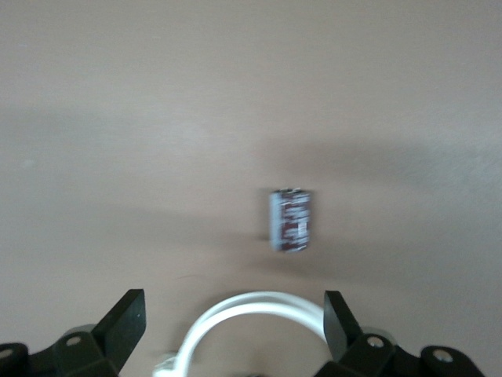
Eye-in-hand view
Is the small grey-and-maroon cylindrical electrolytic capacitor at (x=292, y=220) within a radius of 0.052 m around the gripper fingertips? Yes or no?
no
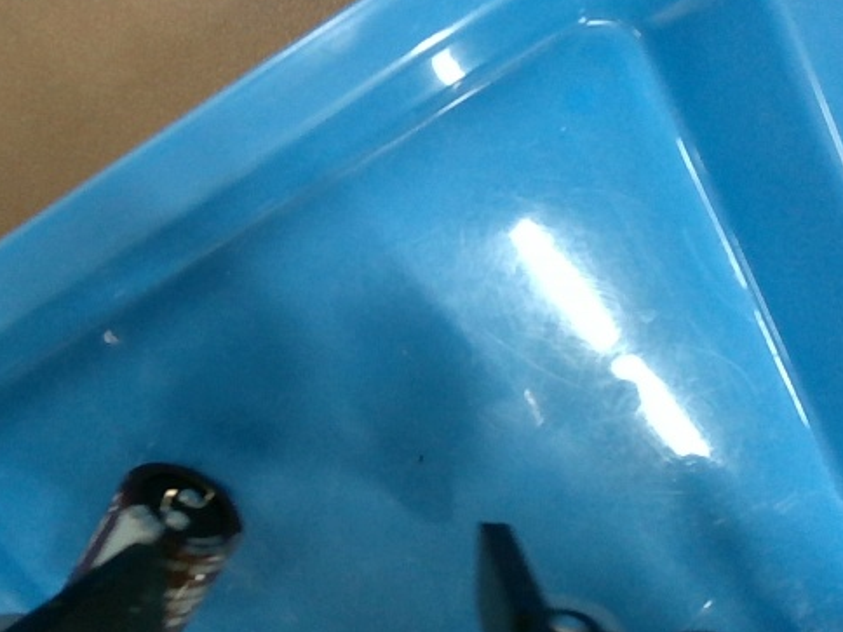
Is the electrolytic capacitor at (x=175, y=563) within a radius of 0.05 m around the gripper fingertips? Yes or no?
yes
